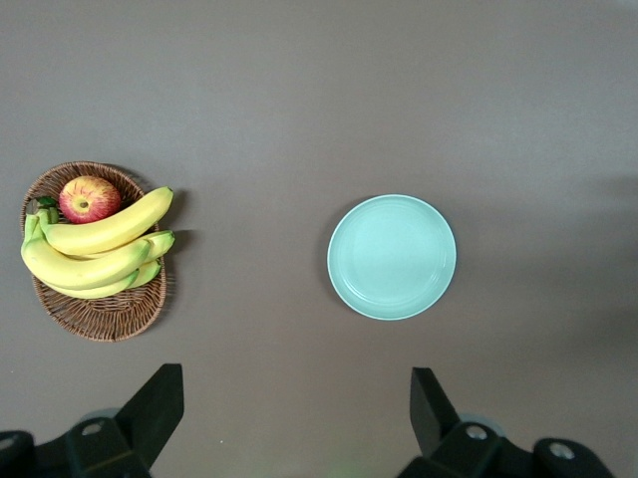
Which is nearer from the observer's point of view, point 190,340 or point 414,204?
point 414,204

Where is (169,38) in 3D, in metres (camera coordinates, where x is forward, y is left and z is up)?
(0.551, 0.219, 0.295)

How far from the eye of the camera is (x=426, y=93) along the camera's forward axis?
22.47 inches

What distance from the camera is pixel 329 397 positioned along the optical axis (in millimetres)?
663

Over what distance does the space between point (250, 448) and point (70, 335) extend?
1.192 feet

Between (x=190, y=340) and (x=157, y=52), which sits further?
(x=190, y=340)

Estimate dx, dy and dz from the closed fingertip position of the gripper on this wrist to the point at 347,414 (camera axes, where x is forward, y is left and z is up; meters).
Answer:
(0.505, -0.054, -0.236)

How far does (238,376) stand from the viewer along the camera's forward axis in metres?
0.65

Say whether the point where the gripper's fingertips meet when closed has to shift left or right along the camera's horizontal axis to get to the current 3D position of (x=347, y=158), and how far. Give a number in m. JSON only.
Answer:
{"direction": "right", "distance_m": 0.049}

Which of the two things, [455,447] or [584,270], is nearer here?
[455,447]

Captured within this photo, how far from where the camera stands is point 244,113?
573mm

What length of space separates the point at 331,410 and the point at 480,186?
0.45 meters

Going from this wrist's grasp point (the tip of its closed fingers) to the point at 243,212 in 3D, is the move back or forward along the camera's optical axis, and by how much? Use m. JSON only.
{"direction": "forward", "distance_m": 0.438}

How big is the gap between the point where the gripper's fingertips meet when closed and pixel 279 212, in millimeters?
455

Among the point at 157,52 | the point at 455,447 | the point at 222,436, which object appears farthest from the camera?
the point at 222,436

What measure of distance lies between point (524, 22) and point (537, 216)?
0.29m

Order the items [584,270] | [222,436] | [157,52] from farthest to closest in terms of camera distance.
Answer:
1. [222,436]
2. [584,270]
3. [157,52]

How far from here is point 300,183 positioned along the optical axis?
59.4 cm

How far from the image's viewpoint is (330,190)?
1.959 feet

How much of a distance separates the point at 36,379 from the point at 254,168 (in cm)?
52.0

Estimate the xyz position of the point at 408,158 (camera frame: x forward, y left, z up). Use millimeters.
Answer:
(589, -131, 129)

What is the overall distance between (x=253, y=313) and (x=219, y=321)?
0.06 m

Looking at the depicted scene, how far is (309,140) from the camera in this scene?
58.2cm

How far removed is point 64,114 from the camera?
0.57 meters

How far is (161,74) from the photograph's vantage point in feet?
1.84

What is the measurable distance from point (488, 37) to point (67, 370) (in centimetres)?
85.4

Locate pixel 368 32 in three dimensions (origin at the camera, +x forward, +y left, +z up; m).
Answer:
(0.553, -0.067, 0.304)
